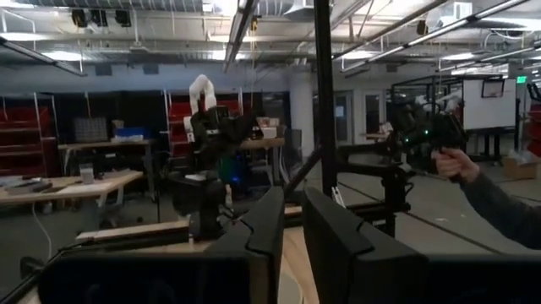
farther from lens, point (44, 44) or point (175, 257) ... Point (44, 44)
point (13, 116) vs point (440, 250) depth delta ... 6 feet
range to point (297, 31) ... 14 feet
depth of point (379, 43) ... 16 feet
